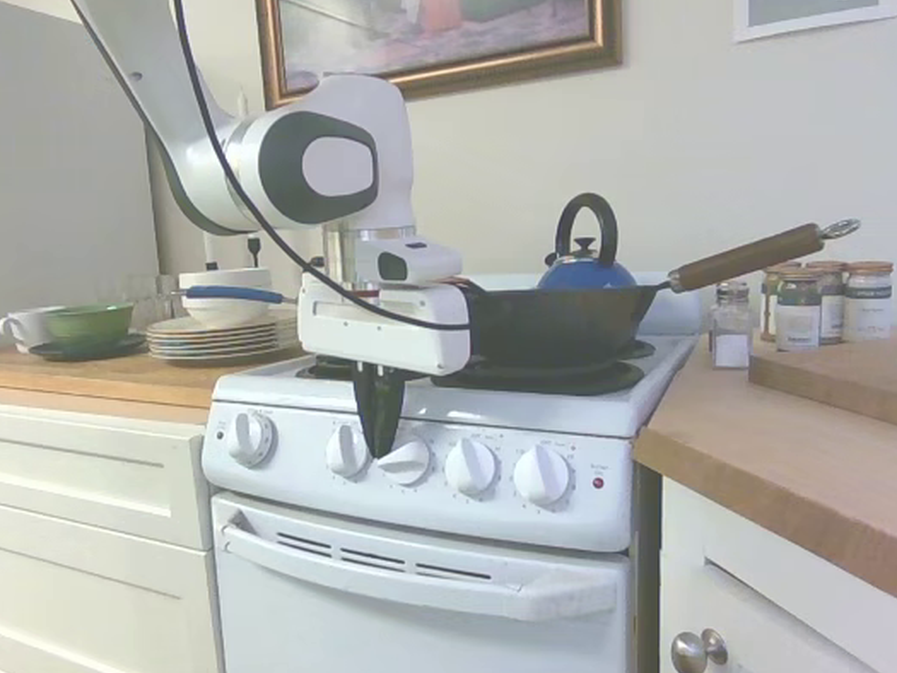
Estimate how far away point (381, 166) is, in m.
0.575
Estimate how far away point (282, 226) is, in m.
0.538
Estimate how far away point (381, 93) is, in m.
0.572
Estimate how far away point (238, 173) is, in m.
0.517
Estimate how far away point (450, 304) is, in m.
0.572
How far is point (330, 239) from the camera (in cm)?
59.8
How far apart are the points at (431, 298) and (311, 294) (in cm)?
16.1
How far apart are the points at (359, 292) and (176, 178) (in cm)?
18.3
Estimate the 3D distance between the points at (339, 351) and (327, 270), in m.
0.085
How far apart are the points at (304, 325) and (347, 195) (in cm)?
19.5
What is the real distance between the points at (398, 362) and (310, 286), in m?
0.134
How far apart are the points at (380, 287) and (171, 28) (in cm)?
26.5
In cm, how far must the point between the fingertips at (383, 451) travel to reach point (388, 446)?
1.2
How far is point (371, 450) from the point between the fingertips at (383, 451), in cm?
1.3
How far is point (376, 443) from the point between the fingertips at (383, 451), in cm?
1.7
